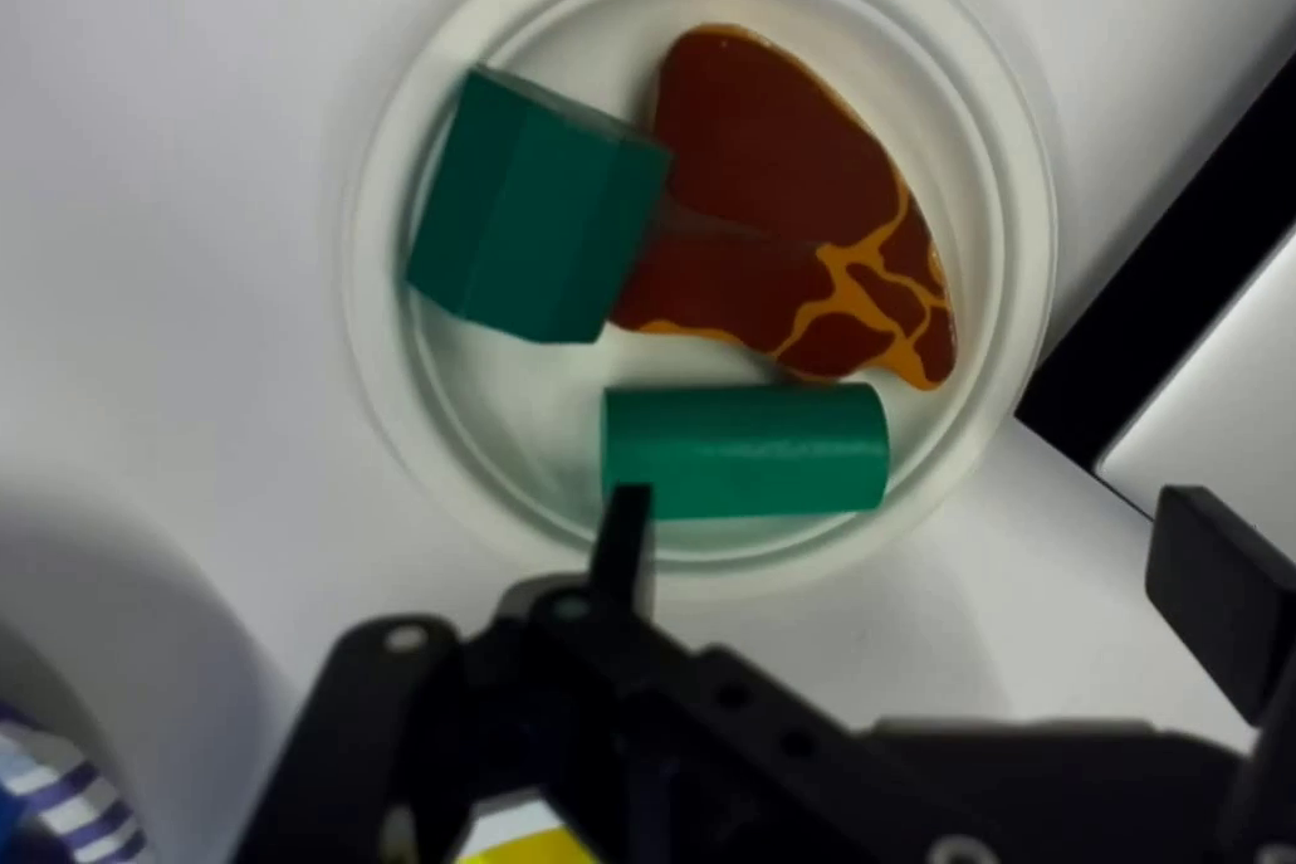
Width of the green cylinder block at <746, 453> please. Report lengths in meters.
0.030m
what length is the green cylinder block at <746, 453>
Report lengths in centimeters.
6.4cm
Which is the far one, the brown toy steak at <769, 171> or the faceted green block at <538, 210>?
The brown toy steak
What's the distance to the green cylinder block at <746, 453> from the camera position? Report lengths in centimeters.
20.3cm
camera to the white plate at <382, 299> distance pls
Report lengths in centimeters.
18.9cm
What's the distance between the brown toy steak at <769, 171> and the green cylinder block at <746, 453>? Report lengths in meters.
0.061m
